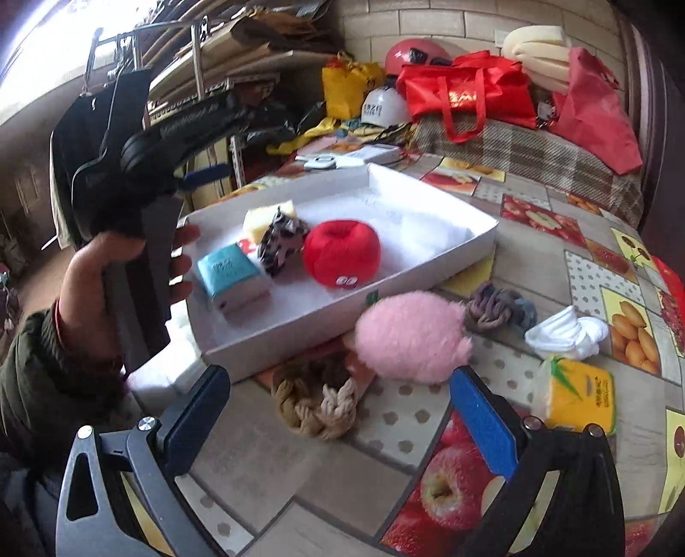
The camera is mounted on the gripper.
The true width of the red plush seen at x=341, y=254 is 6.3 centimetres.
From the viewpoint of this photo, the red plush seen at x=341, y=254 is 19.9 centimetres away.
